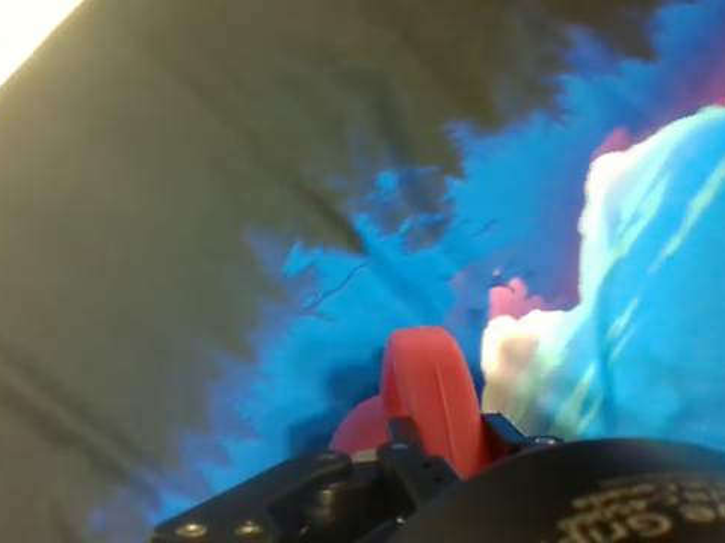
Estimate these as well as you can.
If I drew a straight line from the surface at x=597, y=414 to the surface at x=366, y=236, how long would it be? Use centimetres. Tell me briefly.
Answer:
Roughly 21.7 centimeters in a straight line.
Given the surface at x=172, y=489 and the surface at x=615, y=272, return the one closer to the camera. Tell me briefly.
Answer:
That's the surface at x=172, y=489.
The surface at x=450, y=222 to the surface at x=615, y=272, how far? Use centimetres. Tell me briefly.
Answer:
About 13.5 centimeters.
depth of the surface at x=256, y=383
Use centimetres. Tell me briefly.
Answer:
Its depth is about 46.3 centimeters.
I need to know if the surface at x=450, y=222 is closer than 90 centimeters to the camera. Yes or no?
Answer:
Yes.
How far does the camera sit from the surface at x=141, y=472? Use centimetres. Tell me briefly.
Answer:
43.9 centimeters.
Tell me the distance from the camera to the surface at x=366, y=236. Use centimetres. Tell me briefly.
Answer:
About 49.1 centimeters.
